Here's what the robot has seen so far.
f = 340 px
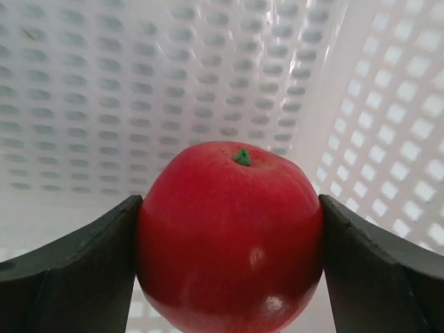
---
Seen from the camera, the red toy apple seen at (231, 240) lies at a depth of 0.104 m.
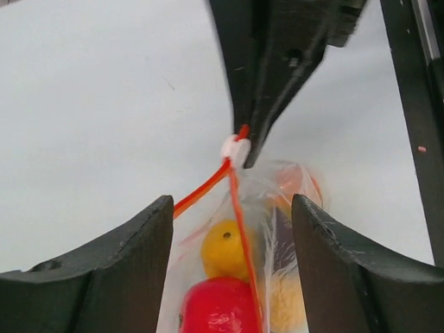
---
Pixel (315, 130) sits 0.417 m from the camera.
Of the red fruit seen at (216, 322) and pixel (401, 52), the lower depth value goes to the red fruit seen at (216, 322).
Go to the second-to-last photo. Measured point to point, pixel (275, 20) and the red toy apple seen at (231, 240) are 0.106 m apart.
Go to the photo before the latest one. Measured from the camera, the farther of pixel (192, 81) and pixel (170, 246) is pixel (192, 81).
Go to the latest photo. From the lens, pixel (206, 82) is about 0.483 m away.
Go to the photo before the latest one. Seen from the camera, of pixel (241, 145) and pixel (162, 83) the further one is pixel (162, 83).
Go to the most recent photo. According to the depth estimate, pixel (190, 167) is 0.460 m from the camera.
